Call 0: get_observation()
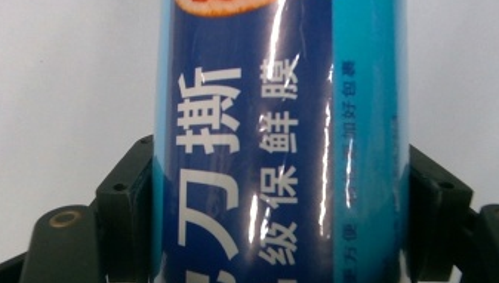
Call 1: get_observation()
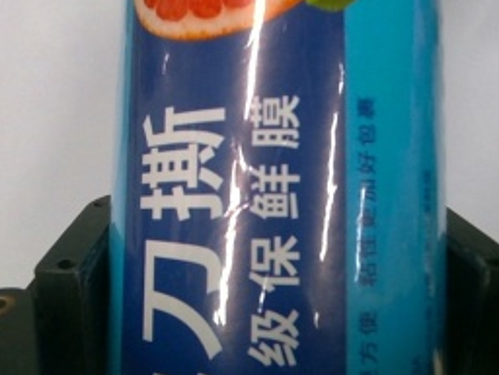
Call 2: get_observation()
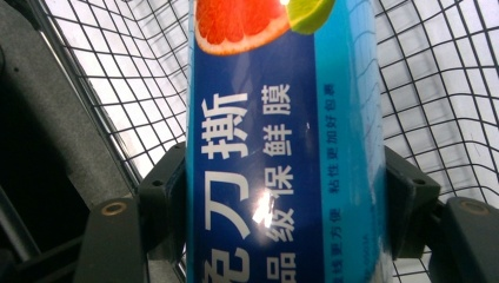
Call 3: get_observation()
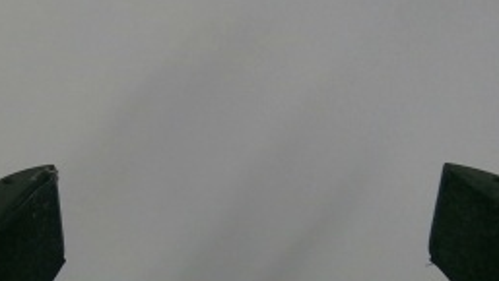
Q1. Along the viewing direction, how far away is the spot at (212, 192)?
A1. Seen from the camera, the spot at (212, 192) lies at a depth of 8.3 in.

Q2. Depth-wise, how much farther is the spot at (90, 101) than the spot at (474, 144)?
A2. Relative to the camera, the spot at (90, 101) is deeper than the spot at (474, 144) by 1.7 in.

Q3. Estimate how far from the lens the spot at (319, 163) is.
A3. The spot at (319, 163) sits 8.3 in from the camera.

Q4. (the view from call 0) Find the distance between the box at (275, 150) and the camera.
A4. The box at (275, 150) sits 2.4 in from the camera.

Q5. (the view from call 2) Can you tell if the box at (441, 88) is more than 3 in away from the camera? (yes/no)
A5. Yes

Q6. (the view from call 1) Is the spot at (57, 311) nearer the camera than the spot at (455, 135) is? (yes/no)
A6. Yes

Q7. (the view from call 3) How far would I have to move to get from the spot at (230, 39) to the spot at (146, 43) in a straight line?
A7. A straight line from the spot at (230, 39) to the spot at (146, 43) would be 2.1 in long.

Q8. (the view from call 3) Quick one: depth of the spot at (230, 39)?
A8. The image puts the spot at (230, 39) at a depth of 9.8 in.

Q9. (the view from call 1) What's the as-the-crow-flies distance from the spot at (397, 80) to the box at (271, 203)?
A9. Measured in 3D, the distance from the spot at (397, 80) to the box at (271, 203) is 1.0 in.

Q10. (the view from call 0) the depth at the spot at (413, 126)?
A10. The spot at (413, 126) lies at roughly 5.4 in from the camera.

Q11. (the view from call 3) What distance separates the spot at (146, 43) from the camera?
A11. From the lens, the spot at (146, 43) is about 10.2 in away.

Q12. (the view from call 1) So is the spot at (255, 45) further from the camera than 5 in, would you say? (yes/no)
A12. No

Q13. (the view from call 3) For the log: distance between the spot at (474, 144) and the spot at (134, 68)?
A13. The real-world distance between the spot at (474, 144) and the spot at (134, 68) is approximately 7.2 in.

